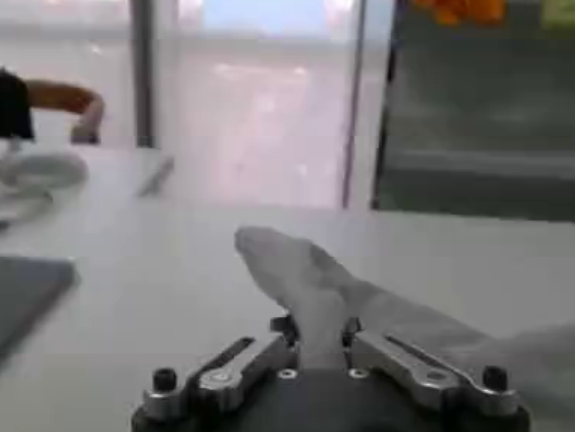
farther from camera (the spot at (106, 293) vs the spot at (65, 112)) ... the spot at (65, 112)
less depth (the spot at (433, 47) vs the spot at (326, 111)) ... the spot at (433, 47)
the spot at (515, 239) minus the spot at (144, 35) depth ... -109 centimeters
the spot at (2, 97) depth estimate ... 147 centimeters
